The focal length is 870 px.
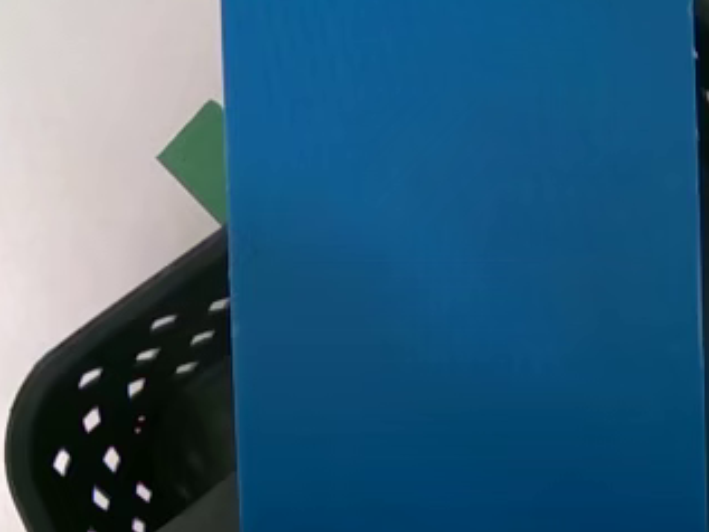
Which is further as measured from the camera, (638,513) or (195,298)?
(195,298)

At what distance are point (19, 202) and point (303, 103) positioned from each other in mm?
225

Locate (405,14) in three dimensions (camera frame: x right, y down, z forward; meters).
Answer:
(0.004, -0.021, 0.076)

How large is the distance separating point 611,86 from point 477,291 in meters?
0.02

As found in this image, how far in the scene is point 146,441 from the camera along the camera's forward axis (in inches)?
9.03

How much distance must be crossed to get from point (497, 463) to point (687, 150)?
31 mm

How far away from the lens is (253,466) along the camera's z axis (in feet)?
0.24

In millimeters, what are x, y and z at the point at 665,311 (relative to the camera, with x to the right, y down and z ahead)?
(27, 4, 73)

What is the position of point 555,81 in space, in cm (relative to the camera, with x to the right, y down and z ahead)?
(1.7, -1.6, 7.4)

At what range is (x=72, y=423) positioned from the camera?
195 mm

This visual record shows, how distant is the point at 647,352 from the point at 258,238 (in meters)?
0.04

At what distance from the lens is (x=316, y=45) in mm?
77

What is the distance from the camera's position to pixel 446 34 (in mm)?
76

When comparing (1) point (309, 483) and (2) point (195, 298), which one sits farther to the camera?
(2) point (195, 298)

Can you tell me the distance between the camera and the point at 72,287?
26.6 centimetres

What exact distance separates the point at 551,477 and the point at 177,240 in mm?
202

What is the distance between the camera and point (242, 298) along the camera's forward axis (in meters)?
0.08

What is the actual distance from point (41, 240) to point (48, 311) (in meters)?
0.02

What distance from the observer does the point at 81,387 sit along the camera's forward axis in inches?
7.54

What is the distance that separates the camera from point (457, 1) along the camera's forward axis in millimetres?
76

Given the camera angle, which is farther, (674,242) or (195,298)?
(195,298)
